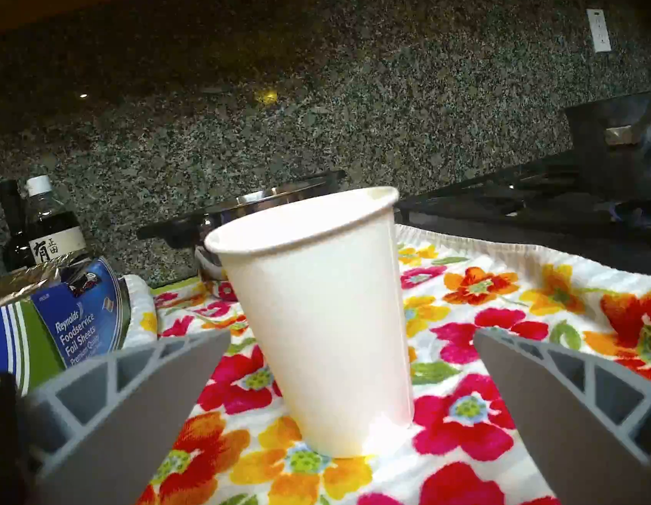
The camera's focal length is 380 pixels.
Can you tell how far the spot at (450, 162) is from the camera?
720 mm.
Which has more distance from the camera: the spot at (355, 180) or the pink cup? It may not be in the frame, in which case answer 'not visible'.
not visible
depth of the cup
It may not be in the frame, in which case answer 'not visible'.
The cup sits about 137 mm away.
